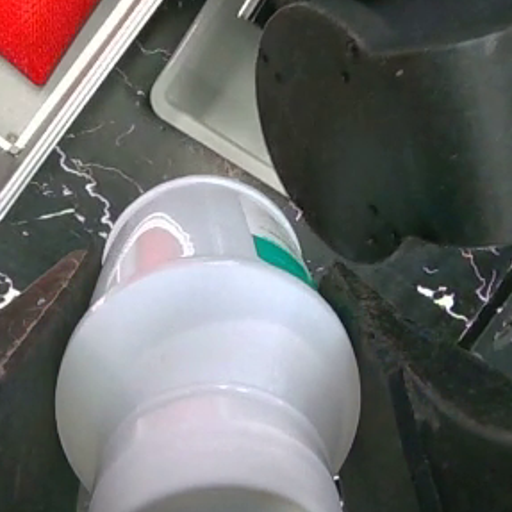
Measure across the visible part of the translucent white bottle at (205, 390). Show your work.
True size ≈ 4.2 cm
Edges: (57, 390), (357, 390)
Size in the image = 357 - 57 = 300 px
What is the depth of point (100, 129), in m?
0.349
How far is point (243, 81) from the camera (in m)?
0.359
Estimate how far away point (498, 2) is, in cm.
13.3
